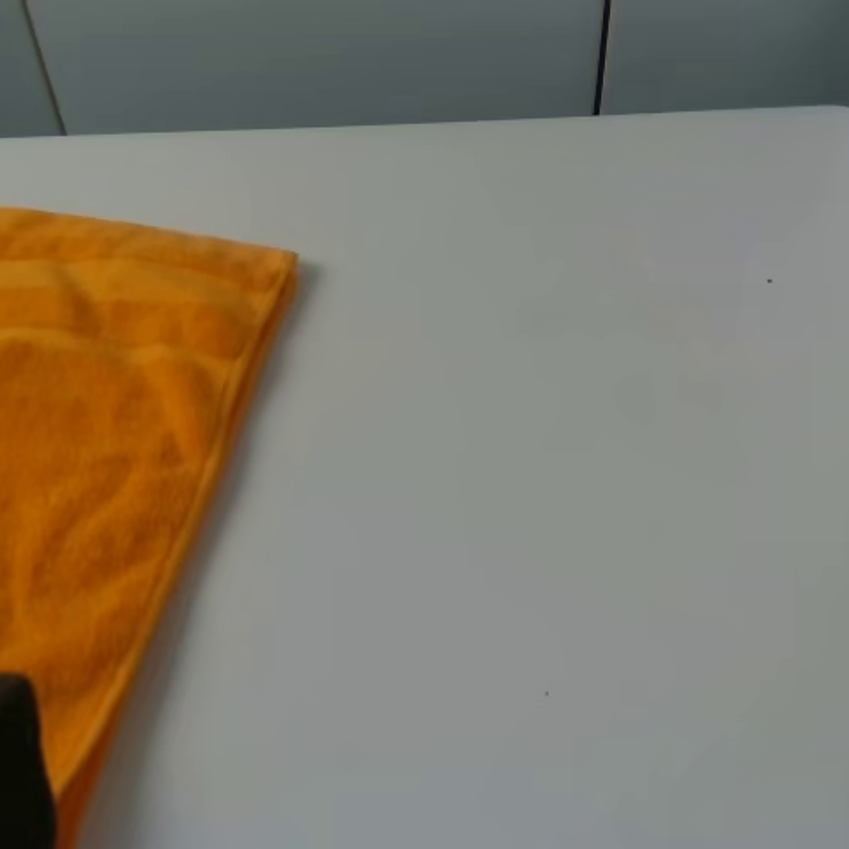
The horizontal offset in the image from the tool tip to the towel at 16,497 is 17.3 centimeters to the left.
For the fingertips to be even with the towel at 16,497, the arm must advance 31.2 centimeters.
